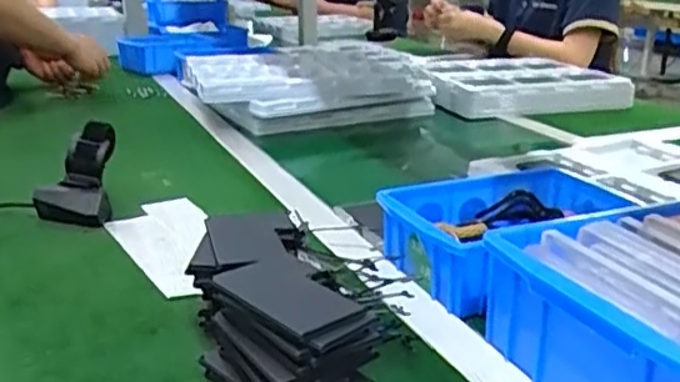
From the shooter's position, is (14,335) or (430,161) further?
(430,161)

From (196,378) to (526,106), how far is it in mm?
873

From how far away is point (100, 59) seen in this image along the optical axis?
1191 mm

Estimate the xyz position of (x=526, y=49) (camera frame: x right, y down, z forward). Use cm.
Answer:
(44.3, -33.6, 167.1)

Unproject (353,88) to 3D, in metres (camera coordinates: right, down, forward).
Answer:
(0.020, -0.154, 1.052)

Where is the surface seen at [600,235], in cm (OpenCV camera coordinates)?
(17.7, 3.0, 48.0)

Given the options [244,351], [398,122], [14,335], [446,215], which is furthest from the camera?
[398,122]

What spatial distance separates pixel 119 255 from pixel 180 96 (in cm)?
86.3

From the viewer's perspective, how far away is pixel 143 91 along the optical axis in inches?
53.83

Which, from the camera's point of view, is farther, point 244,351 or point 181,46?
point 181,46

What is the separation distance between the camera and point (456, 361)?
45.8cm

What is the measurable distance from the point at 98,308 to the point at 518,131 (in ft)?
2.616

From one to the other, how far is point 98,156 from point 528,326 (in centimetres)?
47.5

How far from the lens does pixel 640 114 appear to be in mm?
1350

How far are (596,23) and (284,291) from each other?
1.396 metres

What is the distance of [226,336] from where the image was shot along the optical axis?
0.414 m

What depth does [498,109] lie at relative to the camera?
115.3 centimetres

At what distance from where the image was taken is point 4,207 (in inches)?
27.55

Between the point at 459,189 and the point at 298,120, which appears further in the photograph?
the point at 298,120

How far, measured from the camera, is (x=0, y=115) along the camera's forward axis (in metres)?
1.042

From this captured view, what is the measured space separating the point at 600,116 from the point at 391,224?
82.3 cm

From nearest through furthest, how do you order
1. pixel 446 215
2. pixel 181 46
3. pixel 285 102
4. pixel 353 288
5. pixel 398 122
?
pixel 353 288 → pixel 446 215 → pixel 285 102 → pixel 398 122 → pixel 181 46

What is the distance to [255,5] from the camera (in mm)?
2724
